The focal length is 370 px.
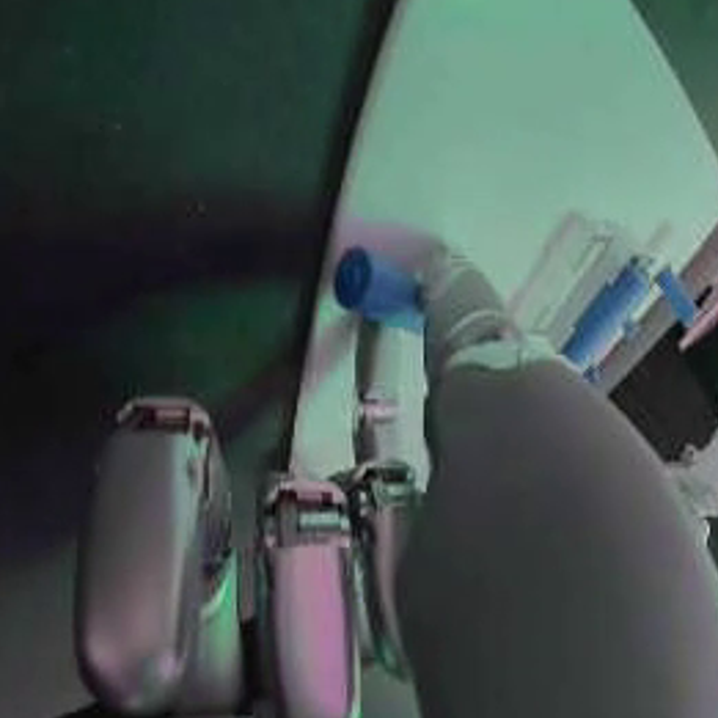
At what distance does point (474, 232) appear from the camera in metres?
0.12

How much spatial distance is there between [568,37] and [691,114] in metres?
0.11

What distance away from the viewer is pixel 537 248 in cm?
14.9

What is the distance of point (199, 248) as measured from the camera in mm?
88

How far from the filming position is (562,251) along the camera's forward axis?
153mm

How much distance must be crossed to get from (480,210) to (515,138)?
23 millimetres

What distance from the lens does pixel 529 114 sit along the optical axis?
98 millimetres

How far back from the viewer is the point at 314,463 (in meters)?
0.18

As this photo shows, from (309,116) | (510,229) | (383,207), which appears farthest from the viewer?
(510,229)

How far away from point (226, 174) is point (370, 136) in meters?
0.03

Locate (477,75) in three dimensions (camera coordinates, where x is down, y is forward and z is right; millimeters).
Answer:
(-60, 84, 27)

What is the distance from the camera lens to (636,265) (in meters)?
0.16

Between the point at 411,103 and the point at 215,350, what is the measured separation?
0.252ft

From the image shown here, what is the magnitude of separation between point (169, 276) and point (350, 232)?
0.158 feet

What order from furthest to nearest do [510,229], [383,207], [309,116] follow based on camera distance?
[510,229]
[383,207]
[309,116]

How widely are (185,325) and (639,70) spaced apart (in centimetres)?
16.4

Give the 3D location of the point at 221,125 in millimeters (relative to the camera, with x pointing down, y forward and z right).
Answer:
(-39, 71, -29)

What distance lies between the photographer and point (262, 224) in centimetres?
9.2

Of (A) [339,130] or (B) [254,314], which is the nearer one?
(A) [339,130]

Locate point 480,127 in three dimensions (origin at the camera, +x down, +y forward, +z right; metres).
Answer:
(-0.054, 0.096, 0.032)

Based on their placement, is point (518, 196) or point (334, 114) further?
point (518, 196)

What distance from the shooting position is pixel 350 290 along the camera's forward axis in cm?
10.8

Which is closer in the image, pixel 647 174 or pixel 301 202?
pixel 301 202
